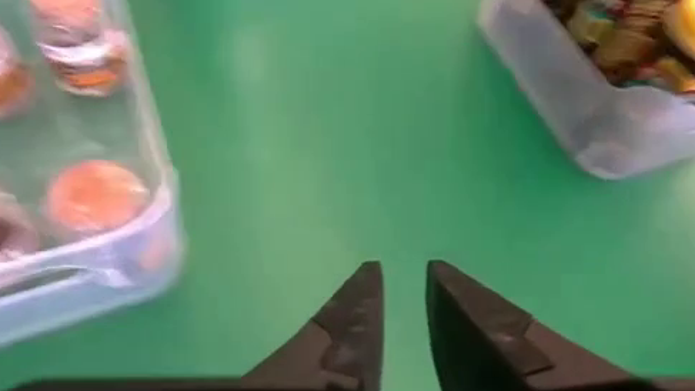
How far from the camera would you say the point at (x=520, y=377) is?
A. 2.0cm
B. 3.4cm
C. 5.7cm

C

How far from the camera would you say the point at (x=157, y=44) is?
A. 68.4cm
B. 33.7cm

B

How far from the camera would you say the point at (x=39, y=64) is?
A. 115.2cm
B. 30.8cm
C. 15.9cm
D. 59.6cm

B

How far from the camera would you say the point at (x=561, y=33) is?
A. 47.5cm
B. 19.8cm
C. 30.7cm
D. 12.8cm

C

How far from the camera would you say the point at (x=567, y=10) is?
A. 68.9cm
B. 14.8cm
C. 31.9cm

C

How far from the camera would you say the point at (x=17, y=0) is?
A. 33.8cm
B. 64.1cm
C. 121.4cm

A

